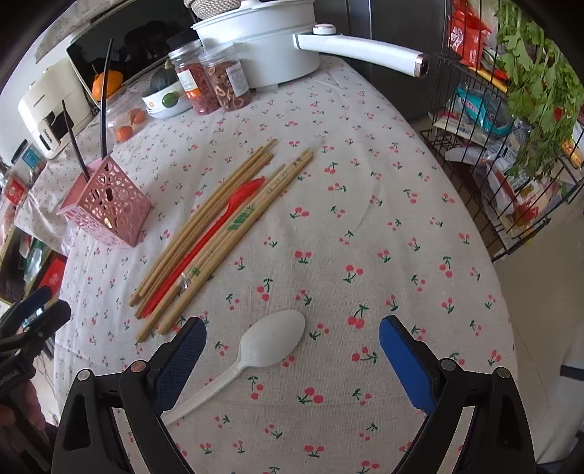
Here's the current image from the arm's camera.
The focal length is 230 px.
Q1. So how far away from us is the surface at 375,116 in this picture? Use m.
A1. Estimated at 0.254 metres.

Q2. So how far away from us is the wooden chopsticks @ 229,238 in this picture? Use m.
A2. Estimated at 0.198 metres.

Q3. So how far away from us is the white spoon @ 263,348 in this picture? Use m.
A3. Estimated at 0.152 metres.

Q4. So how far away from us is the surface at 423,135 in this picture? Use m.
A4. Estimated at 0.361 metres.

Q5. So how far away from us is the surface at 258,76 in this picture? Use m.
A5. Estimated at 0.292 metres.

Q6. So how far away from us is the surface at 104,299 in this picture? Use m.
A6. Estimated at 0.202 metres.

